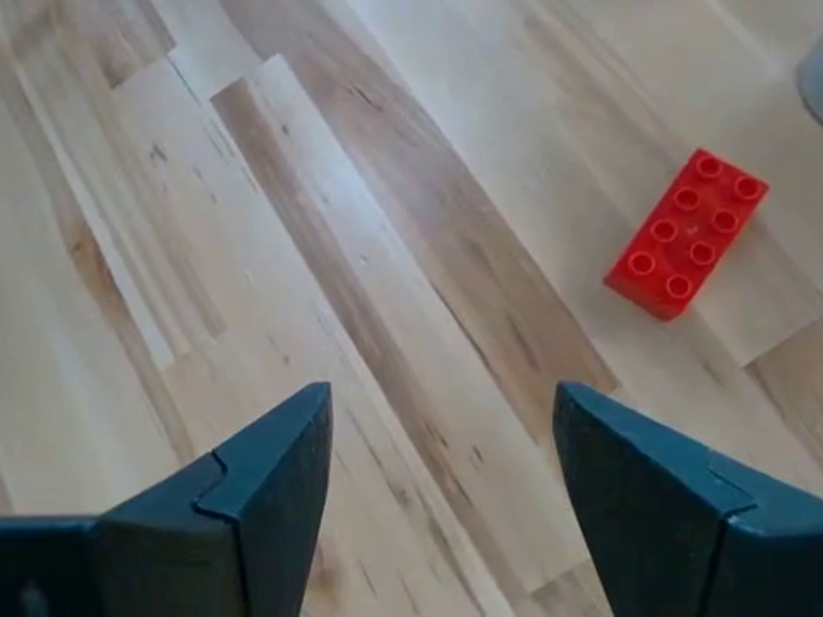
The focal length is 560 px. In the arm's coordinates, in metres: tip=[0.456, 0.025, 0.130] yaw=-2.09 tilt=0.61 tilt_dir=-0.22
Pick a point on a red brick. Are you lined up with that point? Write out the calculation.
Red brick: pixel (686, 235)
Where the gripper would land if lowered straight down: (487, 420)
Gap right in the image ≈ 0.082 m
Gap up in the image ≈ 0.071 m
Image right, in the arm's axes = (cos(yaw), sin(yaw)) = (cos(-2.09), sin(-2.09)) = (-0.496, -0.868)
Image up, in the arm's axes = (-sin(yaw), cos(yaw)) = (0.868, -0.496)
Move = gap right * image right + gap up * image up = 0.082 * (-0.496, -0.868) + 0.071 * (0.868, -0.496) = (0.021, -0.106) m
New position = tip + move = (0.456, 0.025) + (0.021, -0.106) = (0.477, -0.081) m
Distance to move = sqrt(0.021^2 + (-0.106)^2) = 0.108 m
Lined up (within 0.02 m)? 0.108 >= 0.02, so no
